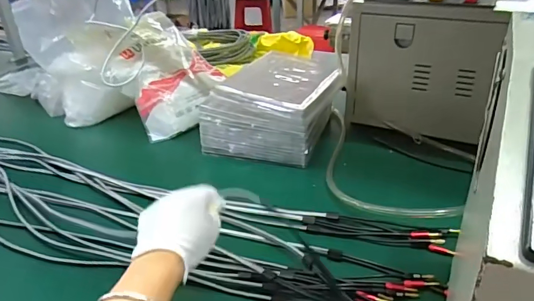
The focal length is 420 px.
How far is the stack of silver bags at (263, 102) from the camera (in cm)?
90.6
